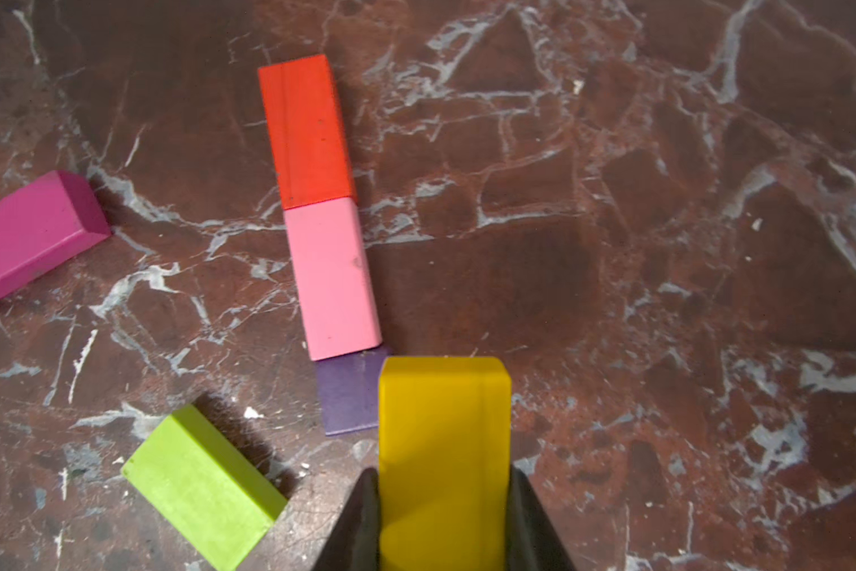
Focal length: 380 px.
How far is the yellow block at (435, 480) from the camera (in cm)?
8.6
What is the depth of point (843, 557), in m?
0.171
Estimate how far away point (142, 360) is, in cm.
17.2
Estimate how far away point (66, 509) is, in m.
0.168
